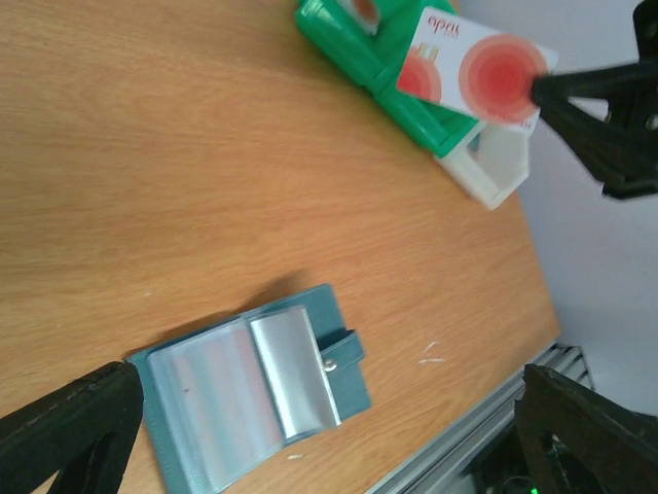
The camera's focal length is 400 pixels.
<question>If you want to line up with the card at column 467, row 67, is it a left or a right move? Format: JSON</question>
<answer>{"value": "right"}</answer>
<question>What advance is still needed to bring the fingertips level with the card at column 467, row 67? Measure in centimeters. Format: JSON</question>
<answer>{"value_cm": 18.5}</answer>
